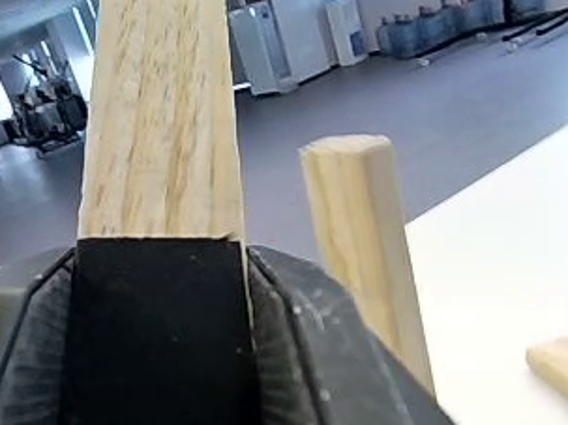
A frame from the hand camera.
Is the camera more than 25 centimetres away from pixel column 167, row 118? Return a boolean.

false

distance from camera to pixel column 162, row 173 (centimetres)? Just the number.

10.5

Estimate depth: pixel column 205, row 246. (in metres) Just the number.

0.096

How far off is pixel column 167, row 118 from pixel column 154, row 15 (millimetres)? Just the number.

27

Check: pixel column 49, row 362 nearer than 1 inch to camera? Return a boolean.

false

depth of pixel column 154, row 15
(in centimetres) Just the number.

12.2

